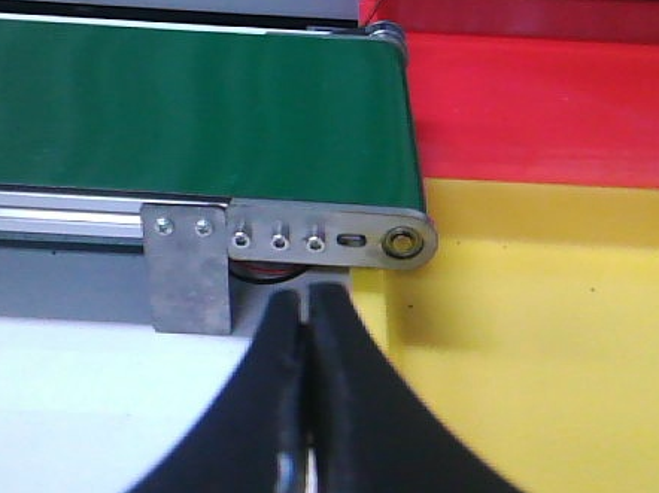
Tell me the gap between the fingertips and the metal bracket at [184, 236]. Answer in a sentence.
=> The distance separating the metal bracket at [184, 236] from the fingertips is 18.2 cm.
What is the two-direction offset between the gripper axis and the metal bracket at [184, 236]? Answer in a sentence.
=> The in-plane displacement from the gripper axis to the metal bracket at [184, 236] amounts to 4.9 cm left and 6.5 cm down.
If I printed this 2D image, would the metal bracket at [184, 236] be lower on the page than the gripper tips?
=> No.
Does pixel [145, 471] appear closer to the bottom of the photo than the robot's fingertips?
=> Yes.
